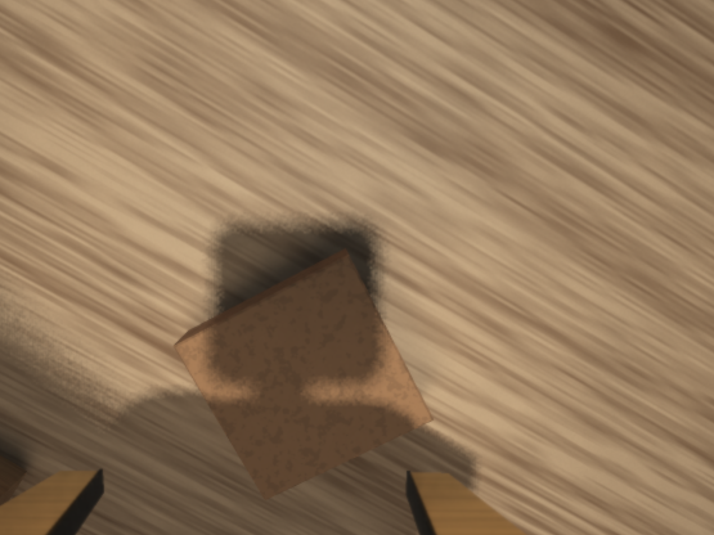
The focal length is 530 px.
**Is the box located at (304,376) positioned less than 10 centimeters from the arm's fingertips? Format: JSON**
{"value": true}

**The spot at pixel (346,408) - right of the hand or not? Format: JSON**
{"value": true}

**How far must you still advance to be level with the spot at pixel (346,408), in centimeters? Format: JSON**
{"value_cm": 7.1}

